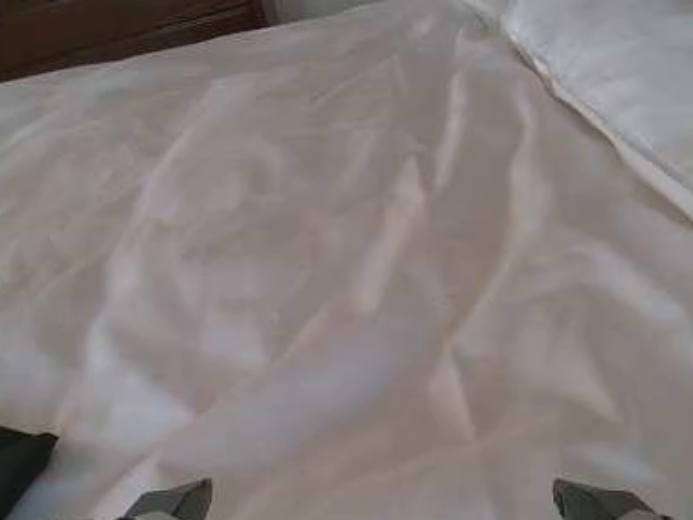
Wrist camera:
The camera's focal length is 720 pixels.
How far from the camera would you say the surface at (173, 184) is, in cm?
67.3 centimeters, roughly.
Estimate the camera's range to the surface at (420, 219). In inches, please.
Estimated at 19.8 inches.
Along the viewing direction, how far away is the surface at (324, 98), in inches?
About 31.1 inches from the camera.
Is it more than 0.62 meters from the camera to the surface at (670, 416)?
No
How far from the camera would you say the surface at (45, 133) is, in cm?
It's about 97.9 centimeters away.
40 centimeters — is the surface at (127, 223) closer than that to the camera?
No
